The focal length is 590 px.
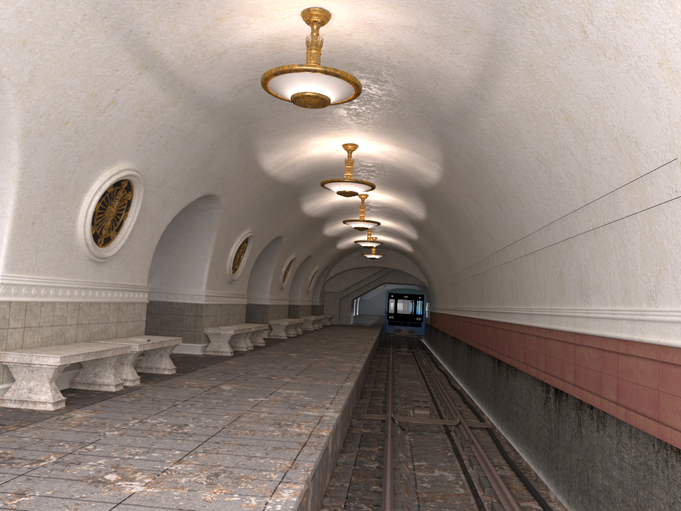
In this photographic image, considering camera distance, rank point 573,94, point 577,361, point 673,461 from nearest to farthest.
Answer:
point 673,461 → point 573,94 → point 577,361

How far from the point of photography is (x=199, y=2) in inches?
213

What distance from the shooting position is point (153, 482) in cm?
355

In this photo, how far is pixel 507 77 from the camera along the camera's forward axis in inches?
219

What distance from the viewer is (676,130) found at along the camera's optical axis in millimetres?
3691

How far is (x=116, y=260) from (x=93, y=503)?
16.3ft

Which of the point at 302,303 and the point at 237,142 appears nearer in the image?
the point at 237,142

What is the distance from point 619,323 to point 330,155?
7.28m

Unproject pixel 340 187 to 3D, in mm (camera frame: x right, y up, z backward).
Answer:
(6, 1197, -10455)

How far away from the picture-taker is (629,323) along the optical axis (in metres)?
4.85

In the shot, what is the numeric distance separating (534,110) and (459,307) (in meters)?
11.8

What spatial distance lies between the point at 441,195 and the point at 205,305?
518 centimetres

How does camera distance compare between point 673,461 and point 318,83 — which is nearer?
point 673,461

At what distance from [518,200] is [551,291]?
4.24ft

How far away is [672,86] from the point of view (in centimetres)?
355

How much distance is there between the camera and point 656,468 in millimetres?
4488

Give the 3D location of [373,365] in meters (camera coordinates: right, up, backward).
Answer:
(1.18, -3.95, -21.16)

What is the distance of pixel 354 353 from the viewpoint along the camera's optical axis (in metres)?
13.6

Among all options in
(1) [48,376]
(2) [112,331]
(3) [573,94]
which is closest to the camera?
(3) [573,94]

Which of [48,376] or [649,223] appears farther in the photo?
[48,376]

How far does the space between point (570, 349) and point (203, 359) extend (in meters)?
6.41

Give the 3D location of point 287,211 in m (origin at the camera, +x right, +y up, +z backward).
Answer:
(-1.31, 1.08, -14.57)

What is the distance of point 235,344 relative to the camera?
41.5 feet
